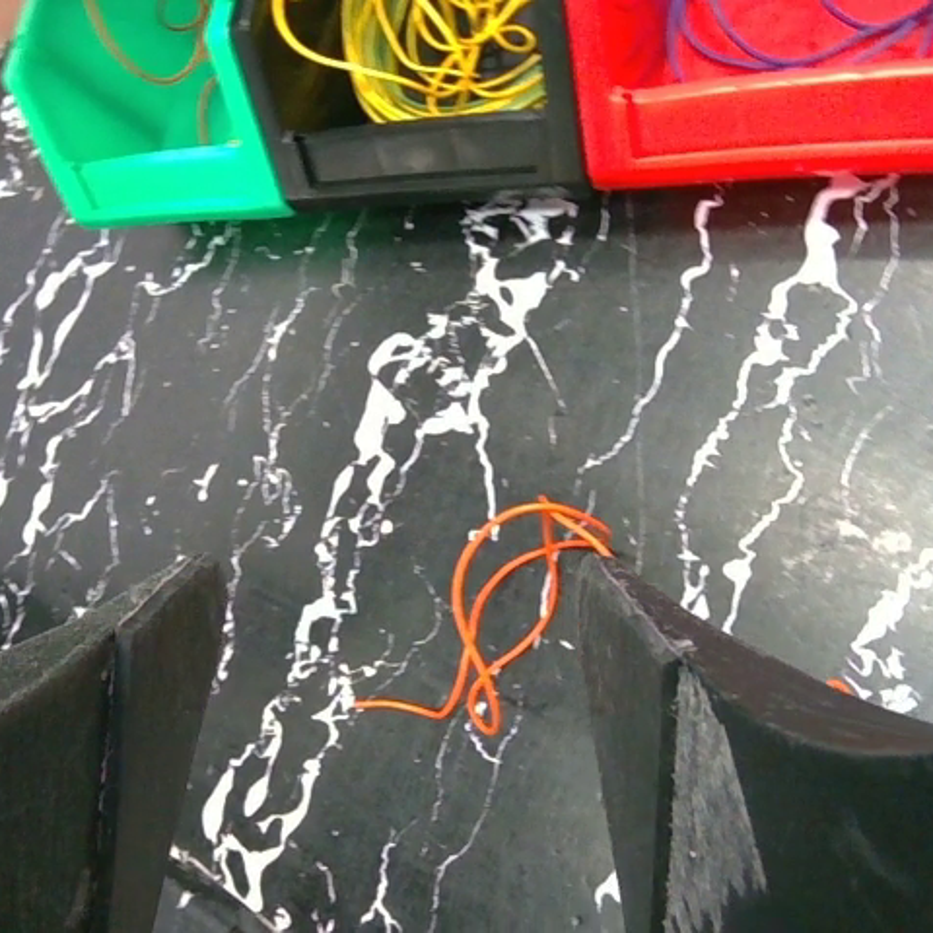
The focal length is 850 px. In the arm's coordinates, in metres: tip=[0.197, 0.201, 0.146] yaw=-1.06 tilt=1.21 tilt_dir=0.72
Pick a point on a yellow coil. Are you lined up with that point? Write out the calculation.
Yellow coil: pixel (416, 47)
Where the gripper would land if lowered vertically: (614, 634)
Offset right in the image ≈ -0.059 m
Offset up in the image ≈ 0.232 m
Image right, in the arm's axes = (cos(yaw), sin(yaw)) = (cos(-1.06), sin(-1.06)) = (0.489, -0.872)
Image up, in the arm's axes = (-sin(yaw), cos(yaw)) = (0.872, 0.489)
Move = offset right × image right + offset up × image up = -0.059 × (0.489, -0.872) + 0.232 × (0.872, 0.489) = (0.173, 0.165) m
Goal = tip + move = (0.197, 0.201) + (0.173, 0.165) = (0.370, 0.366) m
Length of the move = √(0.173² + 0.165²) = 0.239 m
Lined up (within 0.02 m)? 0.239 ≥ 0.02, so no
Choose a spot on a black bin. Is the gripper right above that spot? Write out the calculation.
Black bin: pixel (348, 160)
Where the gripper would land if lowered vertically: (614, 634)
Offset right in the image ≈ -0.073 m
Offset up in the image ≈ 0.168 m
Image right, in the arm's axes = (cos(yaw), sin(yaw)) = (cos(-1.06), sin(-1.06)) = (0.489, -0.872)
Image up, in the arm's axes = (-sin(yaw), cos(yaw)) = (0.872, 0.489)
Move = offset right × image right + offset up × image up = -0.073 × (0.489, -0.872) + 0.168 × (0.872, 0.489) = (0.111, 0.146) m
Goal = tip + move = (0.197, 0.201) + (0.111, 0.146) = (0.308, 0.347) m
Length of the move = √(0.111² + 0.146²) = 0.183 m
Lined up (within 0.02 m)? 0.183 ≥ 0.02, so no
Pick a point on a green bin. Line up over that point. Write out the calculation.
Green bin: pixel (102, 137)
Where the gripper would land if lowered vertically: (614, 634)
Offset right in the image ≈ -0.206 m
Offset up in the image ≈ 0.226 m
Image right, in the arm's axes = (cos(yaw), sin(yaw)) = (cos(-1.06), sin(-1.06)) = (0.489, -0.872)
Image up, in the arm's axes = (-sin(yaw), cos(yaw)) = (0.872, 0.489)
Move = offset right × image right + offset up × image up = -0.206 × (0.489, -0.872) + 0.226 × (0.872, 0.489) = (0.096, 0.290) m
Goal = tip + move = (0.197, 0.201) + (0.096, 0.290) = (0.293, 0.491) m
Length of the move = √(0.096² + 0.290²) = 0.305 m
Already lined up (within 0.02 m)? 0.305 ≥ 0.02, so no
